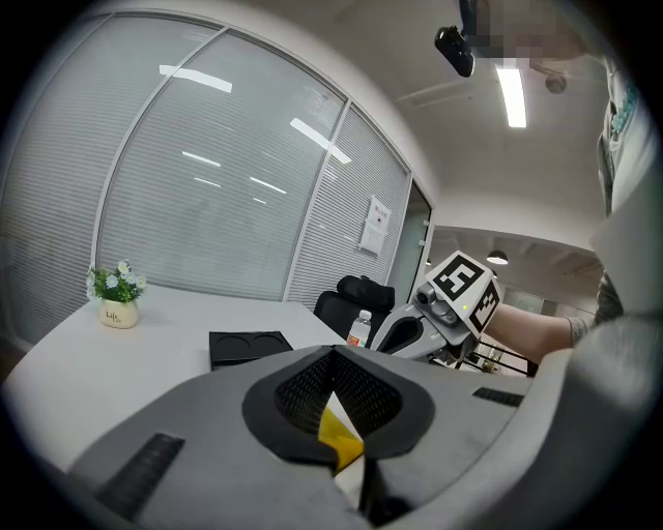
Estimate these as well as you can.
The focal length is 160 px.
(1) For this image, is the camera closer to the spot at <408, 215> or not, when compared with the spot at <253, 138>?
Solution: No.
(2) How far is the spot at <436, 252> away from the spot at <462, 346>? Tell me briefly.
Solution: It's about 5596 mm.
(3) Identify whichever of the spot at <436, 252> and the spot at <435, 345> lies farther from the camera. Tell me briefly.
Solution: I think the spot at <436, 252>.
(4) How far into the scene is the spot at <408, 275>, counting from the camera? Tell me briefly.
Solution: Roughly 2418 mm.
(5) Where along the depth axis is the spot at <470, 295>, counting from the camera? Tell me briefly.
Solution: About 137 mm from the camera.
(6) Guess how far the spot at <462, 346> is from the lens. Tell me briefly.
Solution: Roughly 148 mm from the viewpoint.
